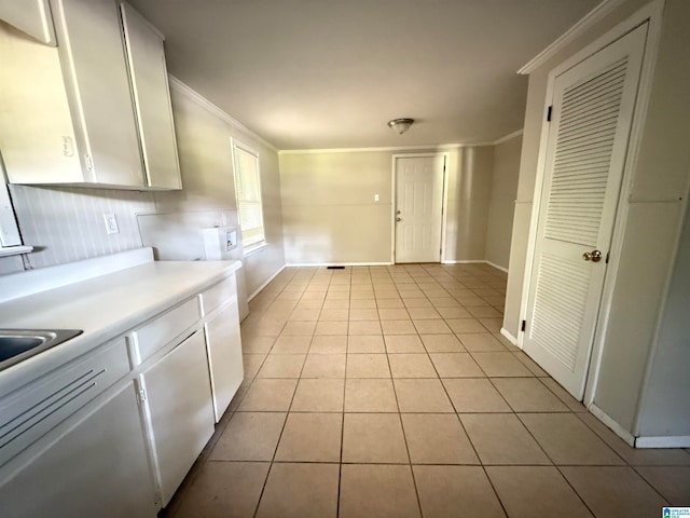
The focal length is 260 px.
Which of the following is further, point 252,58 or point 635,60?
point 252,58

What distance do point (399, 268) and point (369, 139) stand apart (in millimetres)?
2332

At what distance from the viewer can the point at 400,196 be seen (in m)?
4.96

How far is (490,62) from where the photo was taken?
1.93 metres

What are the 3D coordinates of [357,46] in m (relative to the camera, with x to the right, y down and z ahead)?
(0.08, -1.39, 1.71)

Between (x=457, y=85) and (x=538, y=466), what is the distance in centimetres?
276

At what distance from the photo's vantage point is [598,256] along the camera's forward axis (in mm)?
1462

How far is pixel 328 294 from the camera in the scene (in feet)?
12.2

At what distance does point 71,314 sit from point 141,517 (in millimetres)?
765

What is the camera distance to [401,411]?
1605 mm

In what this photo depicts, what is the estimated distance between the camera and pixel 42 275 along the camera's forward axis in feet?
3.81

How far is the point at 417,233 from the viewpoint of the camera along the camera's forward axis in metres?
5.12

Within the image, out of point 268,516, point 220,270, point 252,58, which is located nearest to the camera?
point 268,516

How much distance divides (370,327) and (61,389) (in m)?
2.25

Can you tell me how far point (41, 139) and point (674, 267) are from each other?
276 centimetres

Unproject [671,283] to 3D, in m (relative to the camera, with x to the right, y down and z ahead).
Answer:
(1.46, 0.11, 1.17)

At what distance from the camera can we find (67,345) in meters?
0.69

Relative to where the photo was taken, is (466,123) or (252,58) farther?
(466,123)

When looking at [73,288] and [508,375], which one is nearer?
[73,288]

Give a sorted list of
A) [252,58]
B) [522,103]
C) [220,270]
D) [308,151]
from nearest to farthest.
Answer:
[220,270] → [252,58] → [522,103] → [308,151]

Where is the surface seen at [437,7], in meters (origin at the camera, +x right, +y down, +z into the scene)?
(0.49, -1.34, 1.38)

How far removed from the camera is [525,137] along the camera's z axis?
6.87ft

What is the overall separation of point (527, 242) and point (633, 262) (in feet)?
2.63
